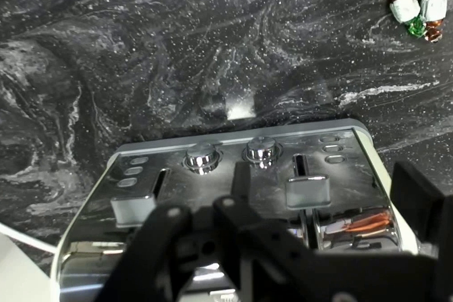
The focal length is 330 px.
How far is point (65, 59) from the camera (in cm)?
30.6
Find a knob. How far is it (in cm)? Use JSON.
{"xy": [262, 145], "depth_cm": 28.7}
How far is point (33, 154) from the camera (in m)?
0.351
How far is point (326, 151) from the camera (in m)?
0.292
